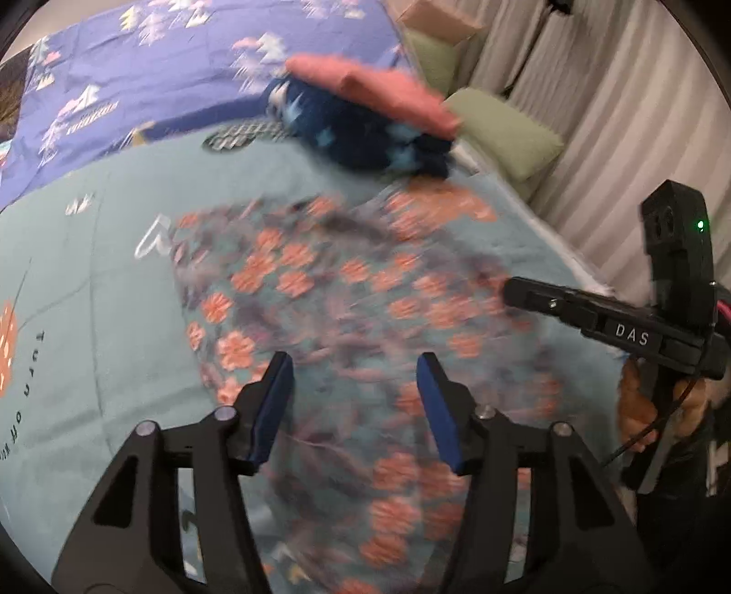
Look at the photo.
Check if pixel (452, 337) is closer to camera than pixel (160, 135). Format: JSON
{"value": true}
For this image, is the camera closer to pixel (324, 214) or not, when compared with pixel (221, 481)? Format: JSON
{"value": false}
Which lies at a shorter distance from the camera: pixel (554, 357) or pixel (338, 182)? Format: JSON
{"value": "pixel (554, 357)"}
Determine whether pixel (409, 492) is positioned at a distance of less than 8.8 inches from the camera. Format: JSON
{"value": true}
What's the 3D distance pixel (409, 492) to pixel (160, 135)? Answer in inches. Format: JSON
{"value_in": 25.8}
